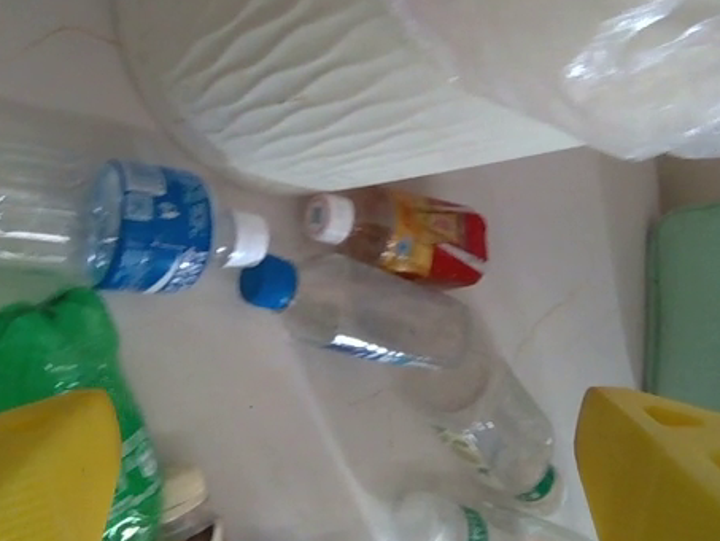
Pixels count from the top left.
If the arm must stay on the far side of the red-labelled bottle at pixel (428,241) from the green plastic bottle at pixel (29,352), which side of the red-labelled bottle at pixel (428,241) should it be on, left or right?
A) right
B) left
-> A
A tight bounding box around the green plastic bottle at pixel (29,352) must grow to also include the red-labelled bottle at pixel (428,241). Which side edge has to be pushed outward, the left or right one?
A) left
B) right
-> B
Which of the red-labelled bottle at pixel (428,241) or the green plastic bottle at pixel (29,352) leaves more empty space between itself and the top of the image?
A) the red-labelled bottle
B) the green plastic bottle
-> B
